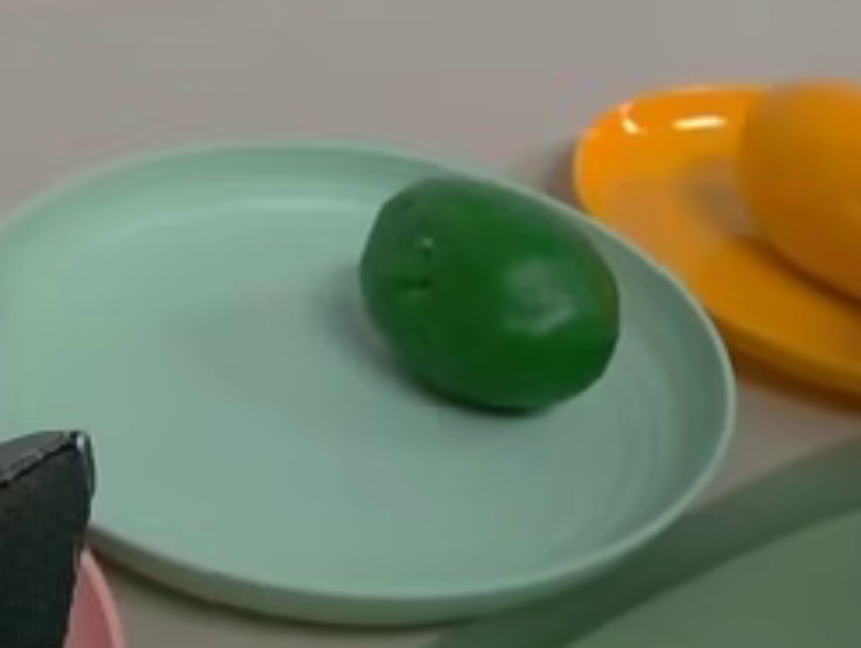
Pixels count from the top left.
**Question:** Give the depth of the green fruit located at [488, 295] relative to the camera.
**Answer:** 332 mm

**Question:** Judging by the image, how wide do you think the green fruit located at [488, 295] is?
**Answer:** 65 mm

